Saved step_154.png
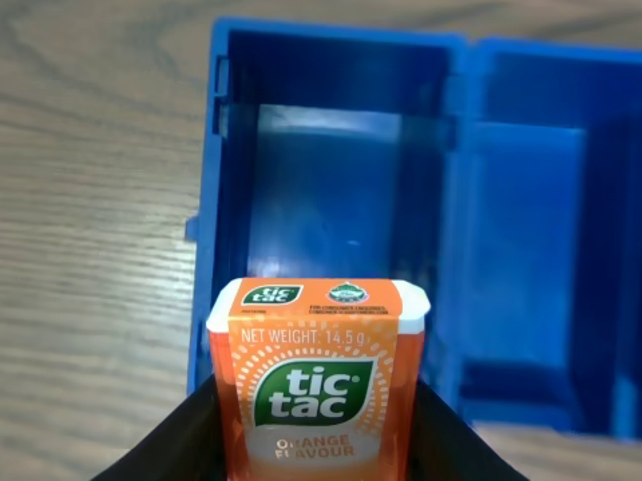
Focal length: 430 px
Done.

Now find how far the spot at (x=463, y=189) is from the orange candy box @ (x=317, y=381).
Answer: approximately 11.4 cm
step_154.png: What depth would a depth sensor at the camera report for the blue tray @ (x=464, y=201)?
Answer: approximately 16.2 cm
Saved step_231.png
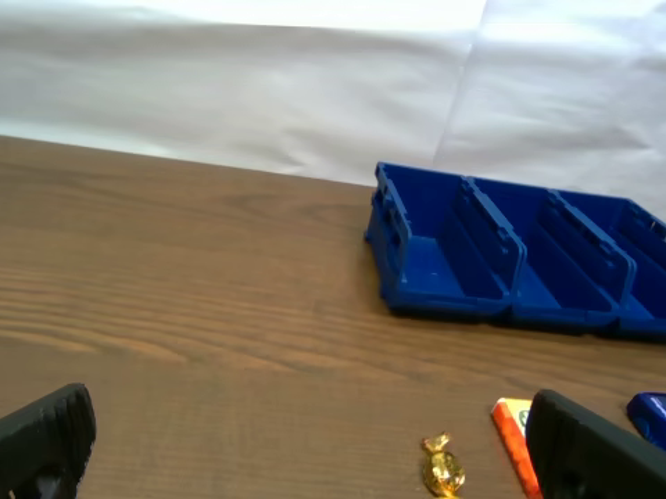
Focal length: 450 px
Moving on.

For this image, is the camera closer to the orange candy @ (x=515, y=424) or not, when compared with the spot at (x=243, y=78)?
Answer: yes
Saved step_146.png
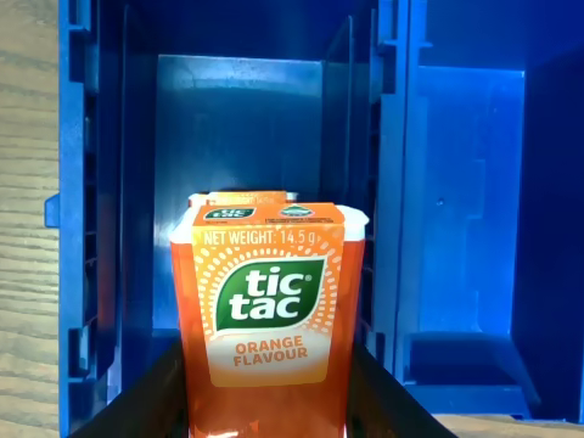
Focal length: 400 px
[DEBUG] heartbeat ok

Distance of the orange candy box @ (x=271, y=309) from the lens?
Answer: approximately 7.4 cm
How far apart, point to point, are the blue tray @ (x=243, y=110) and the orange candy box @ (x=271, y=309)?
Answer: approximately 13.1 cm
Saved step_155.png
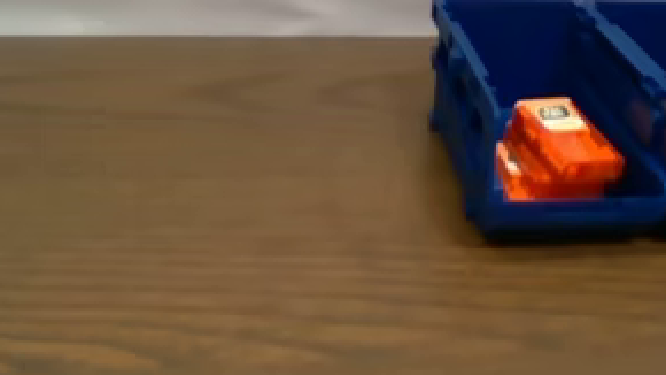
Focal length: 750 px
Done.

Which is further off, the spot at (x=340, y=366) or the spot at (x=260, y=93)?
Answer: the spot at (x=260, y=93)
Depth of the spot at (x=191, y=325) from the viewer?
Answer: approximately 34.1 cm
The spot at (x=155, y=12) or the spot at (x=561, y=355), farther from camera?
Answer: the spot at (x=155, y=12)
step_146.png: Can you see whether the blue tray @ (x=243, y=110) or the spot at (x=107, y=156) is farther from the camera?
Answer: the blue tray @ (x=243, y=110)
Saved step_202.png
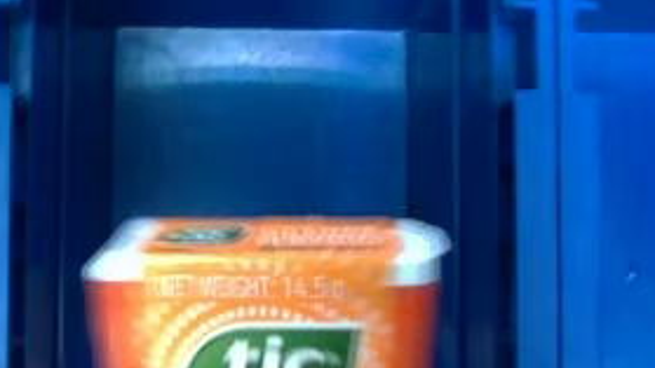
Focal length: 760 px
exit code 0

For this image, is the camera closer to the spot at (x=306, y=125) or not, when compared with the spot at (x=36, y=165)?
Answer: no
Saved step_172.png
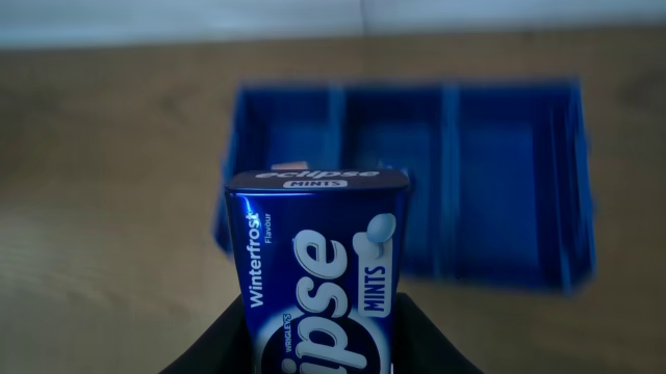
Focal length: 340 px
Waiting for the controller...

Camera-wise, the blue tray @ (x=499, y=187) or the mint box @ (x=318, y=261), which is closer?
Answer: the mint box
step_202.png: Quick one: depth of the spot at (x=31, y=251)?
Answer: approximately 12.7 cm
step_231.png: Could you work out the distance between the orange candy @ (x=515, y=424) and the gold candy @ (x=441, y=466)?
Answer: approximately 7.0 cm
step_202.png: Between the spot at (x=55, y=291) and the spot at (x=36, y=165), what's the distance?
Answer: approximately 2.6 cm
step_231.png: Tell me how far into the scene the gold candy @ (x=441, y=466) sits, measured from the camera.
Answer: approximately 26.9 cm
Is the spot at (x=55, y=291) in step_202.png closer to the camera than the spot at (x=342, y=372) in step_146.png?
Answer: no
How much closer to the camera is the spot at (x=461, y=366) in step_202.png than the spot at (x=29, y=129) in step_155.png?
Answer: 32.4 cm
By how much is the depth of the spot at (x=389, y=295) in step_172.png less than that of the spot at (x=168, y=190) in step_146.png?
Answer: 11.1 cm
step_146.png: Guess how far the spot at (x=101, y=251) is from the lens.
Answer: approximately 11.2 cm
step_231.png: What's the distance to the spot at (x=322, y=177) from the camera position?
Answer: approximately 60.6 cm
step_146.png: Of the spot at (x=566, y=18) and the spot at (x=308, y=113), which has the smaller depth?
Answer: the spot at (x=566, y=18)
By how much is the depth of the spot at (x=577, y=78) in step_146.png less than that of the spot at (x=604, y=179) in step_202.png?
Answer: 4.1 cm
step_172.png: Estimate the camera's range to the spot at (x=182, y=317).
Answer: approximately 35.9 cm
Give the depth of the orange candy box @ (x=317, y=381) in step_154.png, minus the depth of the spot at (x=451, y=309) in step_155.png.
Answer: -28.5 cm
